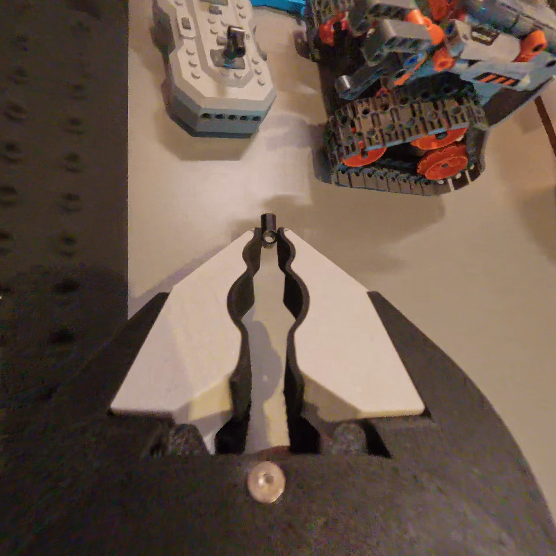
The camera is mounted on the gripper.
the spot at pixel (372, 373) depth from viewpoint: 0.07 metres
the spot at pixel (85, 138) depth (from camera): 0.15 metres
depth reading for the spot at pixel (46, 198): 0.14 metres
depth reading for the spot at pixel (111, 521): 0.05 metres
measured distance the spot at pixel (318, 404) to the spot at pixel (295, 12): 0.33 metres
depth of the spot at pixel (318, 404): 0.07 metres
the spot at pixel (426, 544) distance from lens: 0.05 metres
